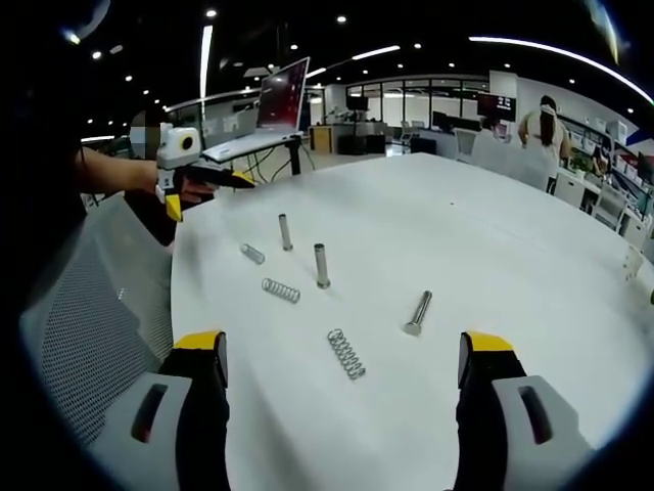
Estimate the distance between the camera and the spring at column 346, row 353. Measure in meters.
Roughly 0.184 m.
what is distance of point column 409, row 170 to the camera
Measure in meters.
Roughly 0.738 m.
Is point column 508, row 281 more distant from the camera than 0.11 m? (yes/no)
Yes.
Distance of point column 375, row 104 relative to point column 486, row 288? Measure in meters.
Roughly 6.422 m.
Say which is more distant from the camera: point column 417, row 187 or point column 398, row 93.
Point column 398, row 93.
